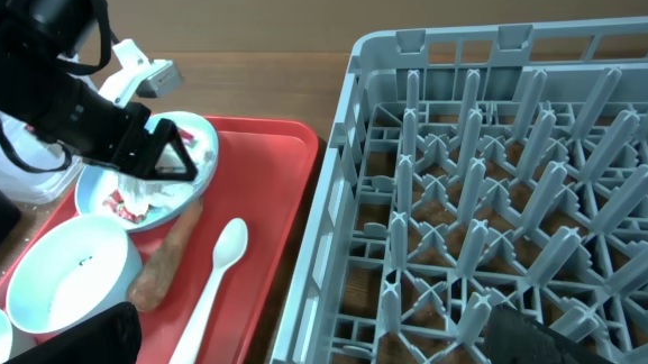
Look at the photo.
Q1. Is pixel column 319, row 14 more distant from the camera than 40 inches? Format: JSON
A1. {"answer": false}

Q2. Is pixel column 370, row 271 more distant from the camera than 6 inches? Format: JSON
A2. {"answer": true}

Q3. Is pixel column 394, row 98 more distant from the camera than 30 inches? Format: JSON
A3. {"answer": false}

